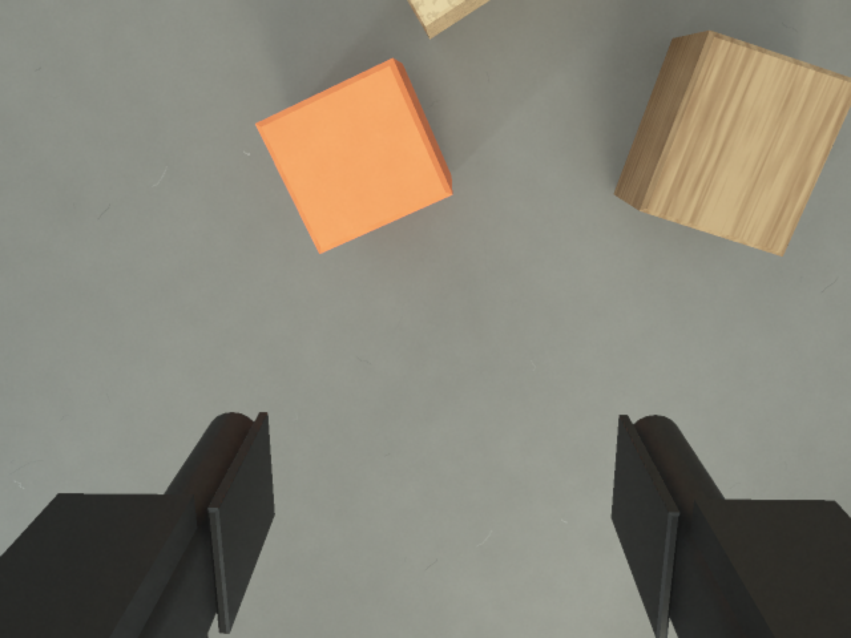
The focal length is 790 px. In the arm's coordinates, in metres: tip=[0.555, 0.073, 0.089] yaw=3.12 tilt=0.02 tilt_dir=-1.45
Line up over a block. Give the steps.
Block: at (358, 156)
Going straight down, the gripper lands at: (443, 322)
Gap right in the image ≈ -0.021 m
Gap up in the image ≈ 0.057 m
Image right, in the arm's axes = (cos(yaw), sin(yaw)) = (cos(3.12), sin(3.12)) = (-1.000, 0.022)
Image up, in the arm's axes = (-sin(yaw), cos(yaw)) = (-0.022, -1.000)
Move = gap right · image right + gap up · image up = -0.021 · (-1.000, 0.022) + 0.057 · (-0.022, -1.000) = (0.020, -0.057) m
Goal = tip + move = (0.555, 0.073) + (0.020, -0.057) = (0.575, 0.016) m
Length of the move = √(0.020² + (-0.057)²) = 0.060 m
Lined up before moving (within 0.02 m)? 0.060 ≥ 0.02, so no
